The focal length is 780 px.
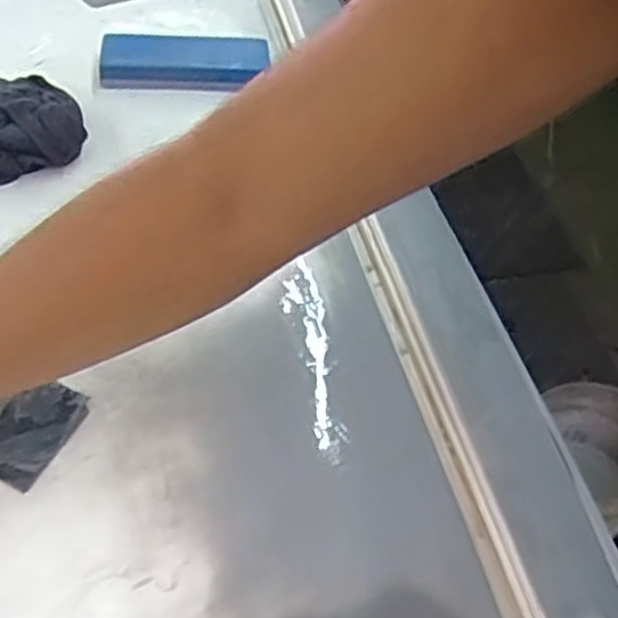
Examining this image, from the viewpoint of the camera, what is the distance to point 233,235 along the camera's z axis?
1.175ft

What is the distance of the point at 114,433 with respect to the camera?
0.451 meters

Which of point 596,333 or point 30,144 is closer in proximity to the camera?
point 30,144

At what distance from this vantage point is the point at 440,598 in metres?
0.436

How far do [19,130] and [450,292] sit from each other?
0.331 m

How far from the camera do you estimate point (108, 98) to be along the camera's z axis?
632 millimetres

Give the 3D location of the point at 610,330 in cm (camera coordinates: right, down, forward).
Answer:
(80.2, 6.4, 224.3)

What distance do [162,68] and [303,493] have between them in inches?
14.91

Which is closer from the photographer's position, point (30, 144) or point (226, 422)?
point (226, 422)

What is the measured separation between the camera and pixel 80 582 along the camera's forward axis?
403 millimetres

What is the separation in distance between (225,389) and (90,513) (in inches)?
4.38

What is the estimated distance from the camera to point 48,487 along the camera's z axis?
1.397 ft

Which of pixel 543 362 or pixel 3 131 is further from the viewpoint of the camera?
pixel 543 362

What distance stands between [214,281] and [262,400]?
124 millimetres

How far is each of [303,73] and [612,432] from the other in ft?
5.748

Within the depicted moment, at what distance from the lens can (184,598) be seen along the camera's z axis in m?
0.409

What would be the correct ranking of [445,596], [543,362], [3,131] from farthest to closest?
[543,362]
[3,131]
[445,596]

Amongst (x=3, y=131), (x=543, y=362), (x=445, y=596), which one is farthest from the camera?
(x=543, y=362)

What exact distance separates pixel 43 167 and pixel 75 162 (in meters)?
0.024

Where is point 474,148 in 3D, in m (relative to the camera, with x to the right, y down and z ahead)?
(0.065, -0.064, 0.331)

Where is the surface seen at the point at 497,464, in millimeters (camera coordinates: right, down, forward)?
(113, 97, 493)

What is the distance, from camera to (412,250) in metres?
0.563

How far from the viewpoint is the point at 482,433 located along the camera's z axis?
1.645ft
